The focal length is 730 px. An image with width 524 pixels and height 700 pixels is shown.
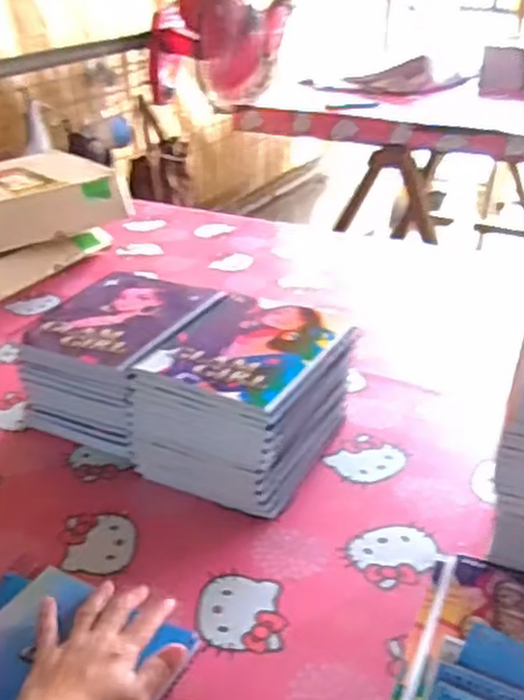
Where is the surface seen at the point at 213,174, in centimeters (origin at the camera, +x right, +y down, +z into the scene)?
(-16.6, -56.4, 247.4)

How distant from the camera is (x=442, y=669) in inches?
17.08

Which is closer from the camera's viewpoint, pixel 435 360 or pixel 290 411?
pixel 290 411

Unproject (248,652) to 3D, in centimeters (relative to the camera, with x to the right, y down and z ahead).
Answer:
(-1.0, 23.8, 54.7)

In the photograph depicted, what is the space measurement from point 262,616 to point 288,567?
6.0cm

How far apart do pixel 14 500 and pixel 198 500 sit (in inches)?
7.29

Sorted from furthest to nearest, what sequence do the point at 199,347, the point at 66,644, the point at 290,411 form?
the point at 199,347
the point at 290,411
the point at 66,644

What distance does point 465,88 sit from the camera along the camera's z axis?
8.627 feet

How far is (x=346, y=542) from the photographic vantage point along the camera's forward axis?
0.654 m

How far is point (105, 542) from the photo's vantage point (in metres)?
0.655

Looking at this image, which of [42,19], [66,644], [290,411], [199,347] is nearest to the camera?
[66,644]

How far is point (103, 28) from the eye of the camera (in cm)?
200.3

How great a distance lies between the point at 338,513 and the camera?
2.264 ft

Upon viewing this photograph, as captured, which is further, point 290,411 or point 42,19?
point 42,19

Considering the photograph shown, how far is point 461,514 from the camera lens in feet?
2.260

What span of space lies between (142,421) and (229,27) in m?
1.414

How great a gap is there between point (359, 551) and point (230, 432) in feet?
0.519

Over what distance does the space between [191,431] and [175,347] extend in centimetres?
10.0

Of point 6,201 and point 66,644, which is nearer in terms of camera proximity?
point 66,644

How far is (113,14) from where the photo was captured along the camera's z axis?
202.5 cm

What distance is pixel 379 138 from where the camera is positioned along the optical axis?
218.6cm

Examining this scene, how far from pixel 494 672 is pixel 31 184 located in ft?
3.239

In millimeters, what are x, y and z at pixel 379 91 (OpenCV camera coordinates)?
(369, -807, 2459)
